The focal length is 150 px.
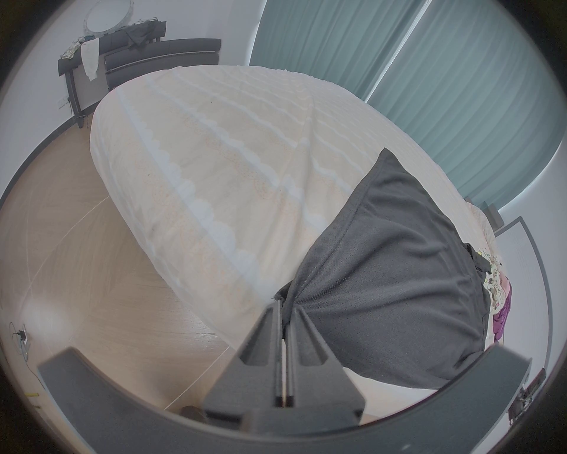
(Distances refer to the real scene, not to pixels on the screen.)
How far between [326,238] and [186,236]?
113 millimetres

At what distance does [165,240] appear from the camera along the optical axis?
0.106 m

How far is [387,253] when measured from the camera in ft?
0.442

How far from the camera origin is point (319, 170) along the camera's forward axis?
0.592ft

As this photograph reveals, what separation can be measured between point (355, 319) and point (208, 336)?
42.6 cm

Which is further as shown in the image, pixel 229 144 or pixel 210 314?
pixel 229 144

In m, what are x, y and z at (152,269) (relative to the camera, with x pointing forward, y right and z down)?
(0.380, -0.408, 0.134)

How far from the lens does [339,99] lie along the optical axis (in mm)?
522

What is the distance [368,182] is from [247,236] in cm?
18.8

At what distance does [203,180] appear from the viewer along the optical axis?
12.5cm

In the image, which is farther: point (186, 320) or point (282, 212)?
point (186, 320)

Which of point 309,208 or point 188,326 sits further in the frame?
point 188,326

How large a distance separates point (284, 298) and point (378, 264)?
0.093 metres

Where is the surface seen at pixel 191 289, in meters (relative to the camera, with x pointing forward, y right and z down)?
(0.107, -0.074, 0.051)

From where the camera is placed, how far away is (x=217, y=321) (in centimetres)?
10.6

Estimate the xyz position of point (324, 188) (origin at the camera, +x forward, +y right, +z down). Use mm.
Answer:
(166, 47, -43)

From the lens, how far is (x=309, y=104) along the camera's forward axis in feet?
0.991

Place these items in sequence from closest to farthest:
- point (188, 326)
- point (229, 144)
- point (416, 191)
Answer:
1. point (229, 144)
2. point (416, 191)
3. point (188, 326)

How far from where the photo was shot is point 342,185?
18.0 centimetres

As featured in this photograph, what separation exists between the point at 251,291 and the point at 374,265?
10.8 cm

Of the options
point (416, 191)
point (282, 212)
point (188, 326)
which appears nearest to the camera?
point (282, 212)

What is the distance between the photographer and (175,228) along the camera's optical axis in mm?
106

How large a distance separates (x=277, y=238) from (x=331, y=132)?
25.6 cm
